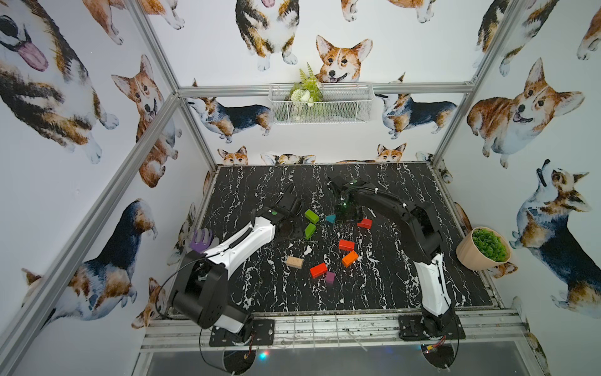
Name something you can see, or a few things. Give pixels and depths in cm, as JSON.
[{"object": "red block", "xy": [317, 271], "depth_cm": 85.6}, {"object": "orange block", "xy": [350, 258], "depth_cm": 88.8}, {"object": "purple cube block", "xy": [331, 276], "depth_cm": 86.2}, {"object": "natural wood block", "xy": [295, 262], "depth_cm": 87.7}, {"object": "red block", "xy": [344, 245], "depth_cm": 92.3}]
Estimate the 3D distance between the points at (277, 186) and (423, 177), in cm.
74.0
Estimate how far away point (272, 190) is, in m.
1.136
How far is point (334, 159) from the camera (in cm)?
127.4
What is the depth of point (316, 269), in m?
0.865
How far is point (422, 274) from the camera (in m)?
0.622
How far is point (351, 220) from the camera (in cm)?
85.1
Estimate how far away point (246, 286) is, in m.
0.850
